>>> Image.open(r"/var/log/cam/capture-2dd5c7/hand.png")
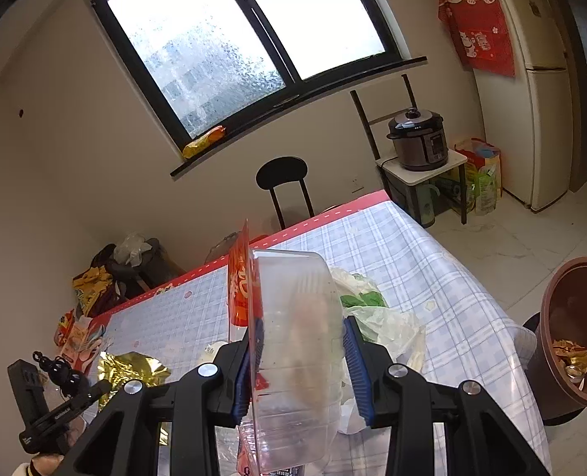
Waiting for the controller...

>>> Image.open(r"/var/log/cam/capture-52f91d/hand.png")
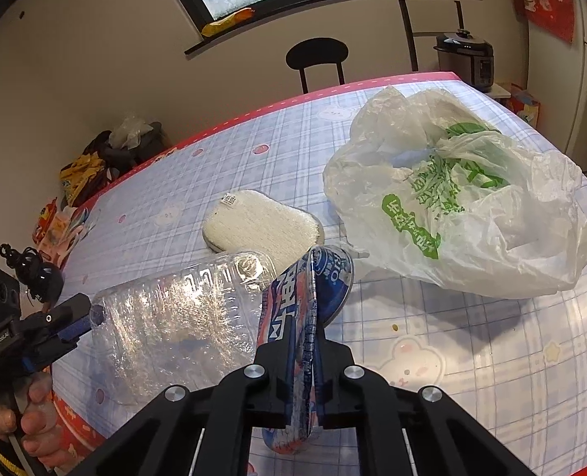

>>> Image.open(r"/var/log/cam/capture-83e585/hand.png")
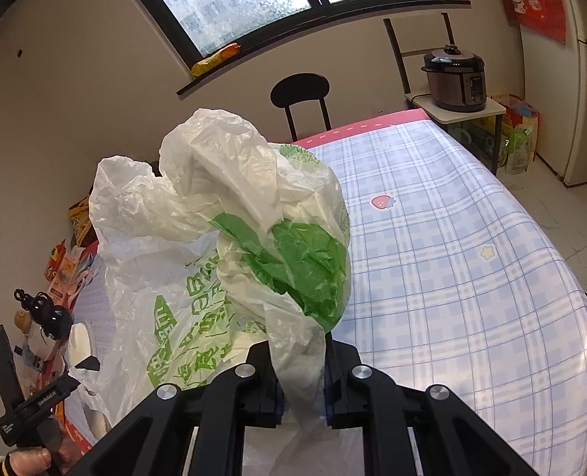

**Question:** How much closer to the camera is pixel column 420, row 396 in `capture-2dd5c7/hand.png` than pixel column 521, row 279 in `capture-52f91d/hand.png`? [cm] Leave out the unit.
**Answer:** 3.2

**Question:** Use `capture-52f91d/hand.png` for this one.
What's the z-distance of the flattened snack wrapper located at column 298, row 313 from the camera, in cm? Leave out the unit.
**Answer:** 11.4

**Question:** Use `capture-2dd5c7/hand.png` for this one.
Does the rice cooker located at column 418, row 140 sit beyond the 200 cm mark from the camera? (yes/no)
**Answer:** No

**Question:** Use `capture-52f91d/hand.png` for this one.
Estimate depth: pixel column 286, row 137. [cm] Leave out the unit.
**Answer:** 39.6

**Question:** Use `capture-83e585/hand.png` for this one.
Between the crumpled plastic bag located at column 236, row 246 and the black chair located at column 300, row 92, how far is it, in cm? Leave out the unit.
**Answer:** 92.2

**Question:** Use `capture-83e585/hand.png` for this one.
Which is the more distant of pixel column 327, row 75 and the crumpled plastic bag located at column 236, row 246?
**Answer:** pixel column 327, row 75

